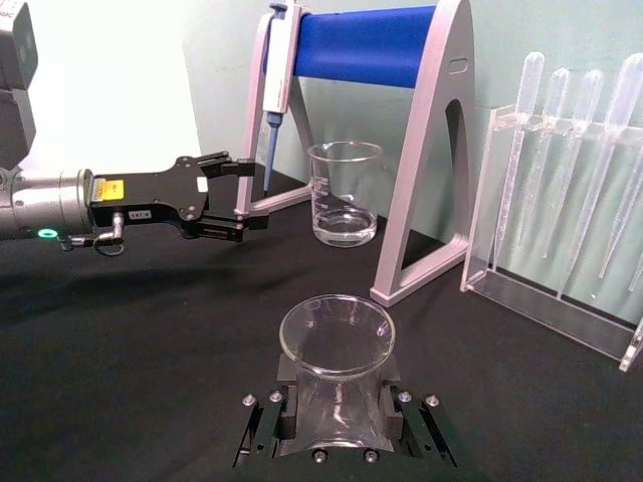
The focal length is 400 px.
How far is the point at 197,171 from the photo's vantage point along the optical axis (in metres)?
0.369

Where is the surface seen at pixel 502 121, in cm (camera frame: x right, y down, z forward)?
(15.8, -10.4, 33.8)

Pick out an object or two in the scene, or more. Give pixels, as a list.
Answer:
- flask (337, 373)

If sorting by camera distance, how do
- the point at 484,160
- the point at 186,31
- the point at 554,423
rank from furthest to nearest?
the point at 186,31 > the point at 484,160 > the point at 554,423

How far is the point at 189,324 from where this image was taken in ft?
1.249

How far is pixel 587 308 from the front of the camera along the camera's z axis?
15.10 inches

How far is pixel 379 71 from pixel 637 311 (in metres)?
0.330

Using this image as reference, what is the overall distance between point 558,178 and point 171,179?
363 mm

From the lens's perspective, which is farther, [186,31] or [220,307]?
[186,31]

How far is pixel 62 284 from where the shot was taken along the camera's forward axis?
0.450 m

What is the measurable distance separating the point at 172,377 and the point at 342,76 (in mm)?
337

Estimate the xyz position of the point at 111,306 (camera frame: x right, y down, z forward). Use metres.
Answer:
(-0.217, 0.069, 0.411)

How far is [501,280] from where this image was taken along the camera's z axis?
419 millimetres

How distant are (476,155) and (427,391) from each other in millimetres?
255

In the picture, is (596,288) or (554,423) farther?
(596,288)

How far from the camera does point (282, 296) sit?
41.8 cm

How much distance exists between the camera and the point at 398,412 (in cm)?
13.7

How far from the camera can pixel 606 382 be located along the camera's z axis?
1.008ft
